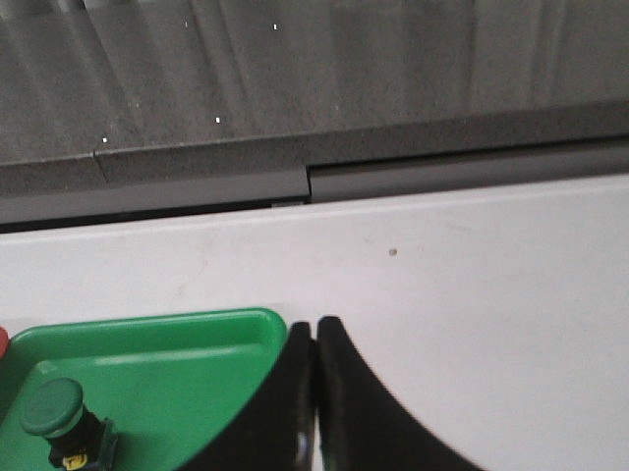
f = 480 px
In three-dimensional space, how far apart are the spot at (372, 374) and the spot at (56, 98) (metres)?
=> Approximately 0.705 m.
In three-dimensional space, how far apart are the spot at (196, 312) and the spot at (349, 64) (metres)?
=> Approximately 0.396 m.
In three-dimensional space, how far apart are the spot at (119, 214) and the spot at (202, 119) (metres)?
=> Approximately 0.159 m.
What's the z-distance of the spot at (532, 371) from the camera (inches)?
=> Approximately 14.8 in.
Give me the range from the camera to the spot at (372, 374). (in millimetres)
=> Approximately 85 mm.
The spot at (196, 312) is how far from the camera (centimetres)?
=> Approximately 42.7 cm.
